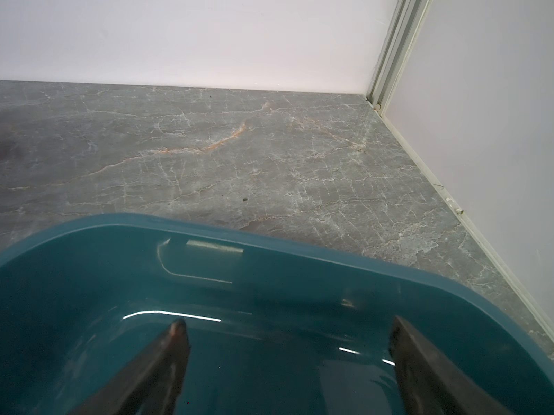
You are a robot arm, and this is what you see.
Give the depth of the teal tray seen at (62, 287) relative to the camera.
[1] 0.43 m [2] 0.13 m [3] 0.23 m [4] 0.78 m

2

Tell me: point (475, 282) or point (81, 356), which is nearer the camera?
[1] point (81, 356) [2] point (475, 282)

1

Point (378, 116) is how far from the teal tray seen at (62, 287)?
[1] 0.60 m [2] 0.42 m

2

